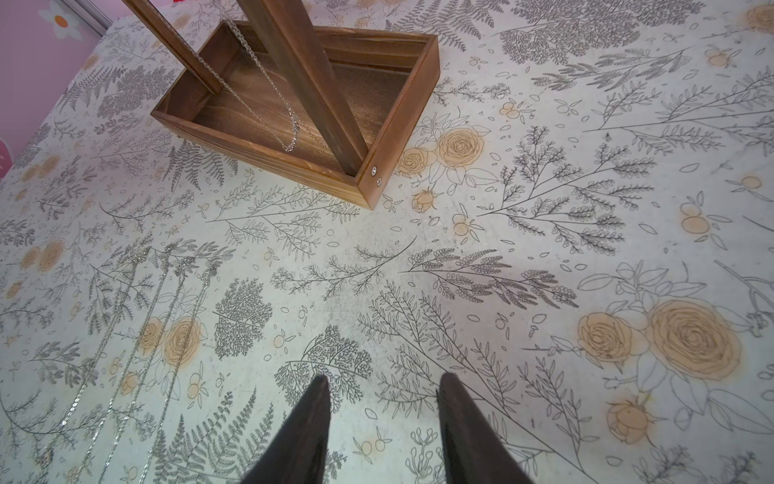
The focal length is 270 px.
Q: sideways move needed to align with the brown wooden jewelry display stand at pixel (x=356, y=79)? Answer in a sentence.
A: The lateral offset of the brown wooden jewelry display stand at pixel (x=356, y=79) from the gripper fingertips is 31 mm left.
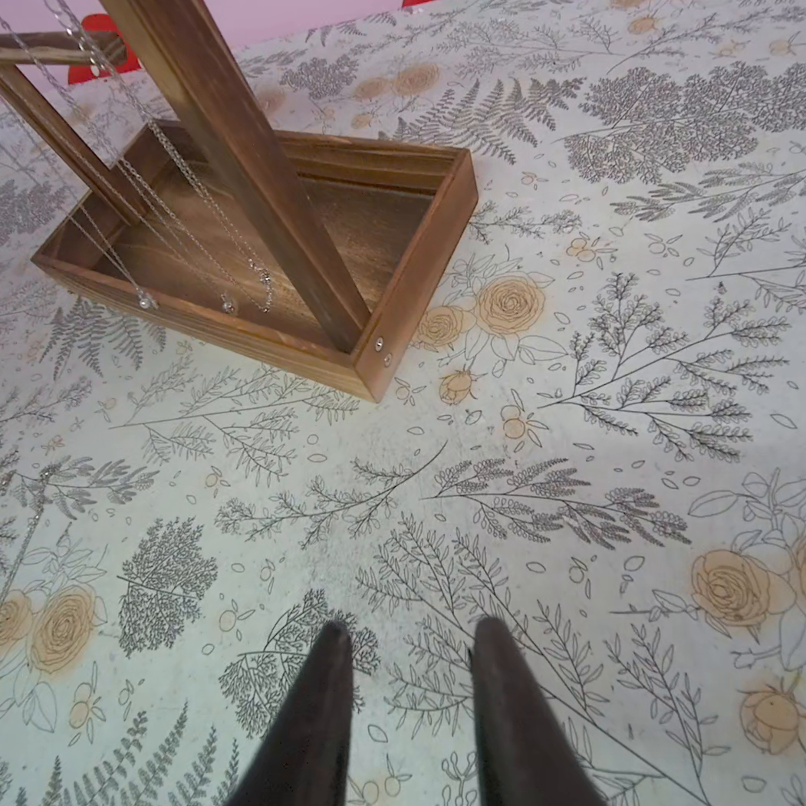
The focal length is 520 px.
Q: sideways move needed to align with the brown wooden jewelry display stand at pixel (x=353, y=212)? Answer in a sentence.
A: The lateral offset of the brown wooden jewelry display stand at pixel (x=353, y=212) from the gripper fingertips is 42 mm left.
